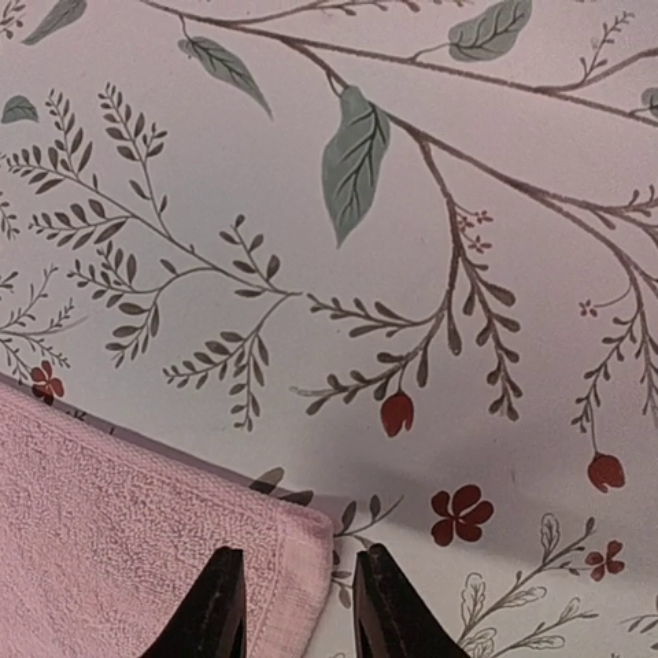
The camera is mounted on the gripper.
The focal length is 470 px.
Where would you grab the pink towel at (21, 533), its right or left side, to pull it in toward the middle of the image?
Right
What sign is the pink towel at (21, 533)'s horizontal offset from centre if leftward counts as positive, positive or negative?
Positive
